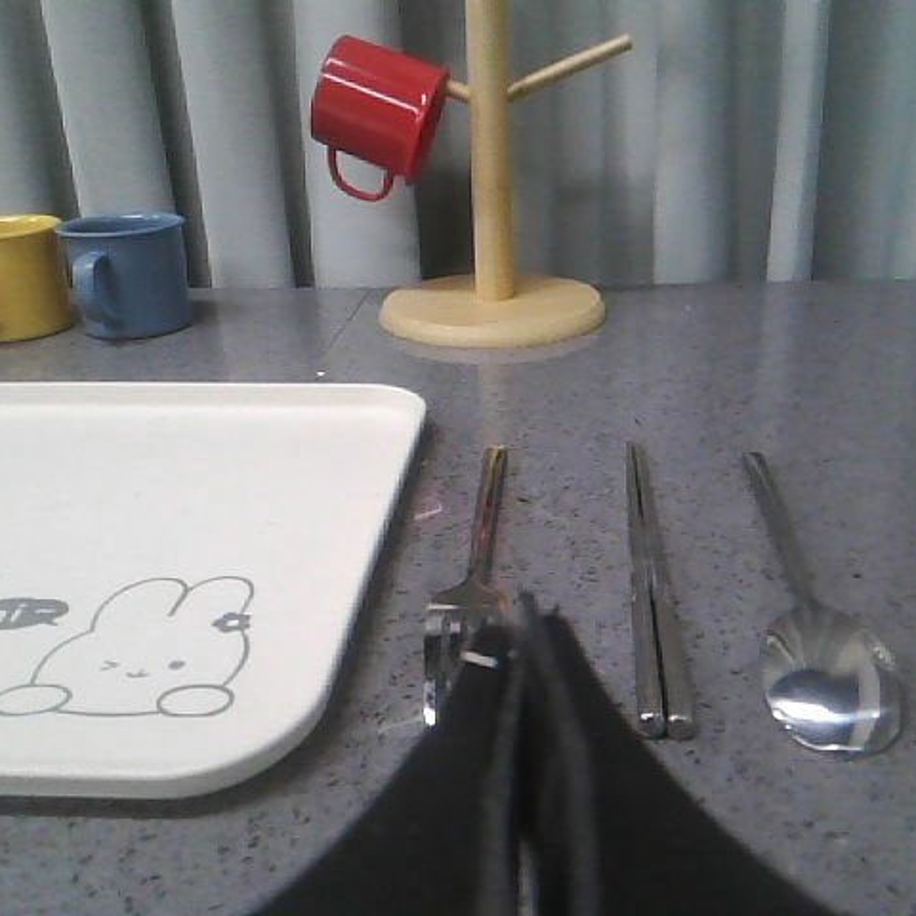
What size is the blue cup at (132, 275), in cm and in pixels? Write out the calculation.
True size ≈ 7.0 cm
Endpoints: (73, 280), (185, 271)
Size in pixels = √((185 − 73)² + (280 − 271)²) = 112 px
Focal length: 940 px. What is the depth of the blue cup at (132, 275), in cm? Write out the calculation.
Distance from the camera = focal length × true size ÷ size in pixels = 940 × 7.0 ÷ 112 = 58.8 cm
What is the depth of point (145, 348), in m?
0.573
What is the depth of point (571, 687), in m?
0.094
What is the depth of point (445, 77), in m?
0.576
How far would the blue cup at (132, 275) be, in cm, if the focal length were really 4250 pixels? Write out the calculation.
Distance from the camera = focal length × true size ÷ size in pixels = 4250 × 7.0 ÷ 112 = 265.6 cm
